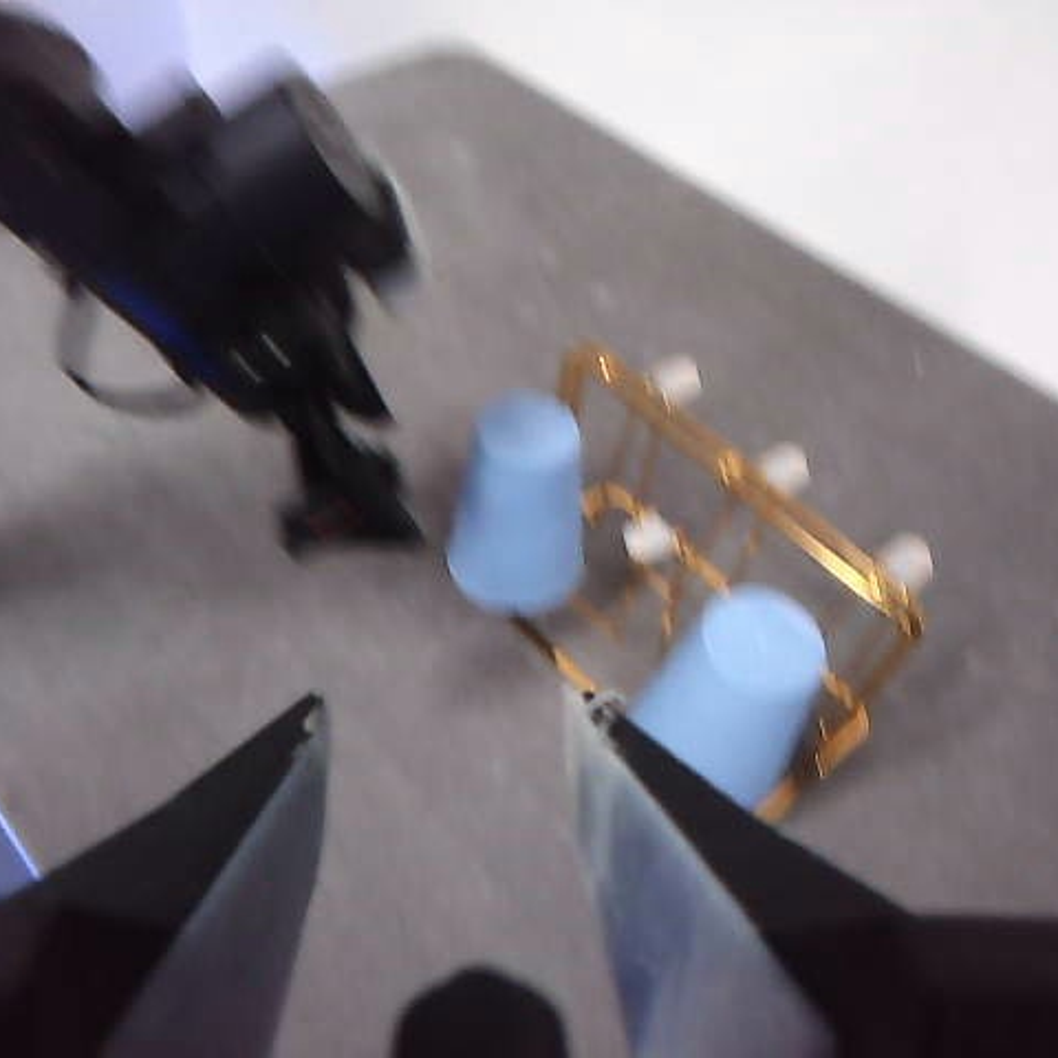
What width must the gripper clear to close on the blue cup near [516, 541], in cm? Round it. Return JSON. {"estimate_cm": 6}
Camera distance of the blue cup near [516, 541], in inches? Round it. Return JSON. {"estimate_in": 21}
